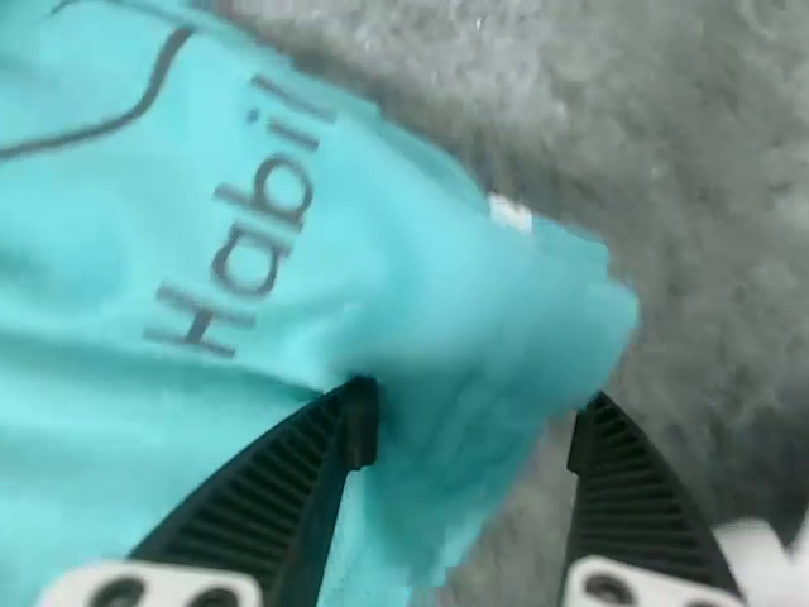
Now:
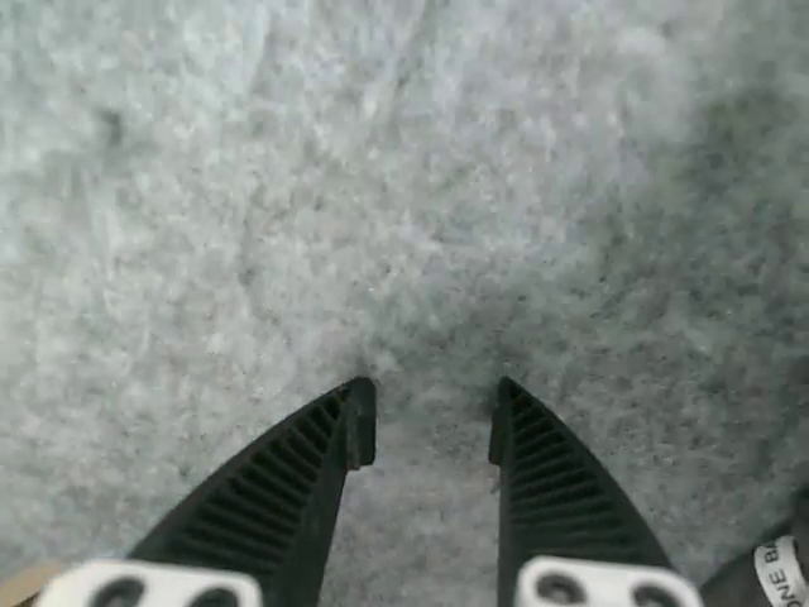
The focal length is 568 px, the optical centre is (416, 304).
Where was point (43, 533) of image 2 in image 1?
out of view
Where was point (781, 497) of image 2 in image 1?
out of view
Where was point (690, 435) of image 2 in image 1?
out of view
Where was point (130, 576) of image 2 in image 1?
on the gripper
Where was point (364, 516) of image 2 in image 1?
out of view
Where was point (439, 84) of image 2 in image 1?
hidden
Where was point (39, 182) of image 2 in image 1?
out of view
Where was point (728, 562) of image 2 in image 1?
out of view
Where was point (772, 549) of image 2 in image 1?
out of view
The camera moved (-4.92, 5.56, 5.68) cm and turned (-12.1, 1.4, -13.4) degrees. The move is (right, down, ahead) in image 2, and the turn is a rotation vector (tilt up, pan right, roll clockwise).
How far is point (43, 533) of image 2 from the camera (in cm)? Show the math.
In image 1: out of view, so can't triangulate
Depth ≈ 13.0 cm
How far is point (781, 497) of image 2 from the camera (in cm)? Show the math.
In image 1: out of view, so can't triangulate
Depth ≈ 13.3 cm
